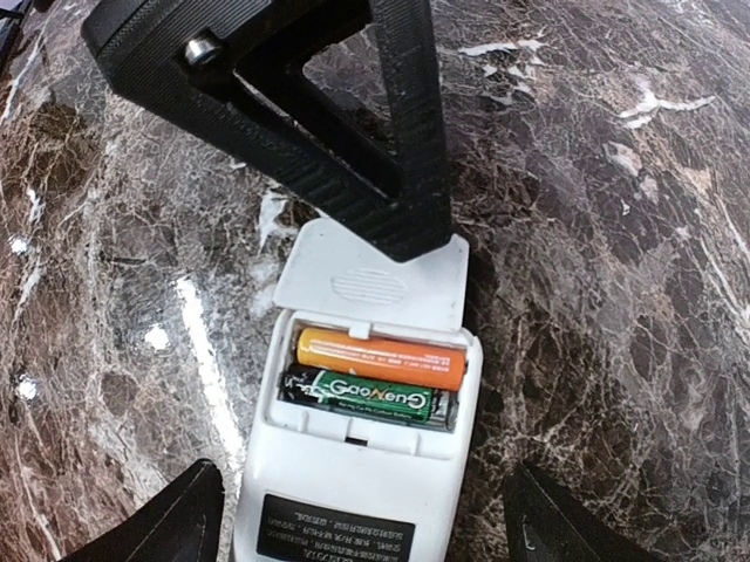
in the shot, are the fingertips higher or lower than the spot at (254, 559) higher
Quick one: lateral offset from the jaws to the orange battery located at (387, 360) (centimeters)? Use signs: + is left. -0.5
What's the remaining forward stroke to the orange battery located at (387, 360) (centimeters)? 1.7
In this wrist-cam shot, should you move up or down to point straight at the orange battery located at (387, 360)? up
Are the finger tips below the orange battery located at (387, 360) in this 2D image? yes
